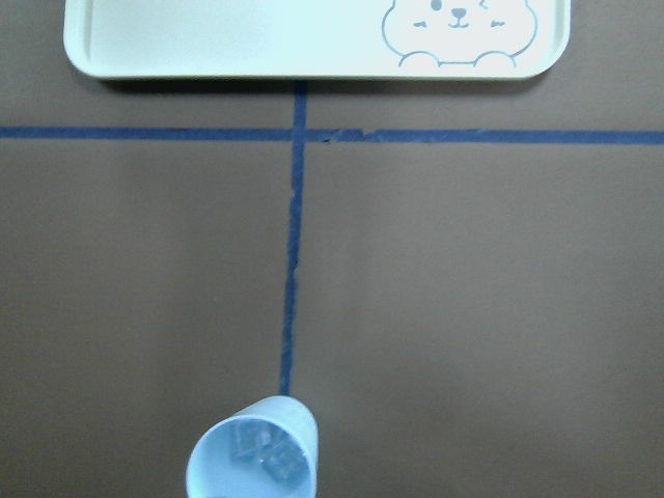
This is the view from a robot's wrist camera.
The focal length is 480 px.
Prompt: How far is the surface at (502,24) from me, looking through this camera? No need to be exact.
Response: About 0.35 meters

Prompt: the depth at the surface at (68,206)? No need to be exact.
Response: About 0.38 meters

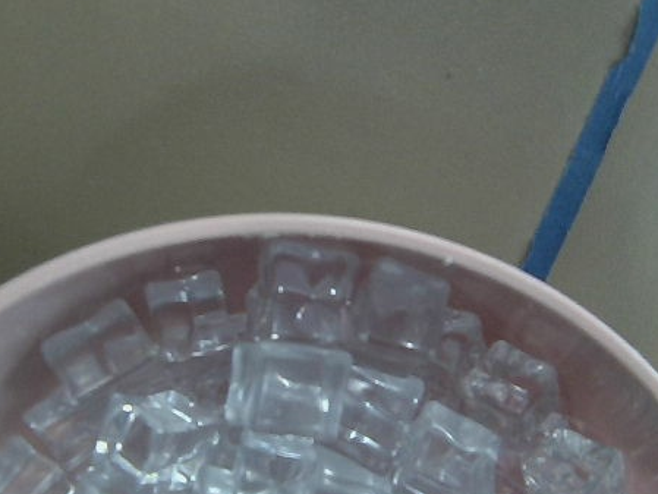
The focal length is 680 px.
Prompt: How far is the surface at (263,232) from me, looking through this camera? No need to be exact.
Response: About 0.12 meters

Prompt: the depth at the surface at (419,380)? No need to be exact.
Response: About 0.18 meters

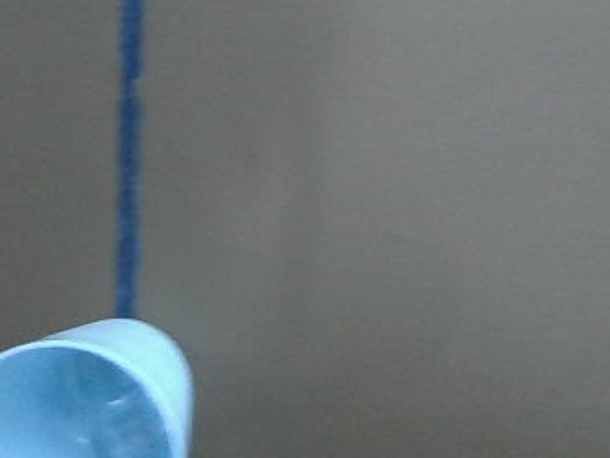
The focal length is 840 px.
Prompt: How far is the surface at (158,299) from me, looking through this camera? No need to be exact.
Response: About 0.33 meters

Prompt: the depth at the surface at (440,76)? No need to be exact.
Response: About 0.32 meters

